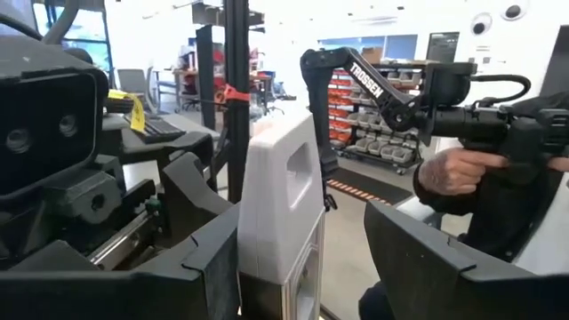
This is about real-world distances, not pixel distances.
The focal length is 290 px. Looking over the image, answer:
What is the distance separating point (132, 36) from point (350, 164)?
394.9cm

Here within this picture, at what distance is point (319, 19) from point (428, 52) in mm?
1997

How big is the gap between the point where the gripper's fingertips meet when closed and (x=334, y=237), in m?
1.98

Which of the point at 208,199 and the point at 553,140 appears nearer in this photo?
the point at 208,199

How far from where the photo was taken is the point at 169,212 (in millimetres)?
141

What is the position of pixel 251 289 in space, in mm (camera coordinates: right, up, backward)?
(-10, -37, -84)

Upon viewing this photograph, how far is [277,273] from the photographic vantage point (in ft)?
0.26

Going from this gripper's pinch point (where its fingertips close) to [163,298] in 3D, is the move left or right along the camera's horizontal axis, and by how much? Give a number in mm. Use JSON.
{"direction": "left", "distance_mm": 28}

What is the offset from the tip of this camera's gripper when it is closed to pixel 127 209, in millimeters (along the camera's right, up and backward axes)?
(-88, -4, -31)

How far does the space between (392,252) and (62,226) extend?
0.13 metres

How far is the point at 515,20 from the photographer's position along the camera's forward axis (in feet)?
8.88

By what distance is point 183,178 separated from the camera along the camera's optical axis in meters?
0.14

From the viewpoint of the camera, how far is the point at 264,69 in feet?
16.43

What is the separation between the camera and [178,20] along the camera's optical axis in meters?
4.76

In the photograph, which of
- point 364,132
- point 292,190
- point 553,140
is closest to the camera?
point 292,190

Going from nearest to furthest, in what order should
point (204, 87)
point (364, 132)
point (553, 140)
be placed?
point (553, 140), point (364, 132), point (204, 87)

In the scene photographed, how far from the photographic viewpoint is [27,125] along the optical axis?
0.335 ft

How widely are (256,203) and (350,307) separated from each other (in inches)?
60.91

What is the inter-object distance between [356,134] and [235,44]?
337.0cm

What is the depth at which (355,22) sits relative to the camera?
4.59 meters

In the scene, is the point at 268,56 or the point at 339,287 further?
the point at 268,56

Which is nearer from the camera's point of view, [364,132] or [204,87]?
[364,132]

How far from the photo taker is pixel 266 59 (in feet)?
16.46

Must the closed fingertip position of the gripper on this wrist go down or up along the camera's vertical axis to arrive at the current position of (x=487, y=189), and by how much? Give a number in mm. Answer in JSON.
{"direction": "down", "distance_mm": 38}

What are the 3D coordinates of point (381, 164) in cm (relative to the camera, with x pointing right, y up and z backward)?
(115.5, -1.5, -350.0)

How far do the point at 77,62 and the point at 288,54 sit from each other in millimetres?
5244

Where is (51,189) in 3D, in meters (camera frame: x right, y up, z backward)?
(-0.093, -0.011, -0.112)
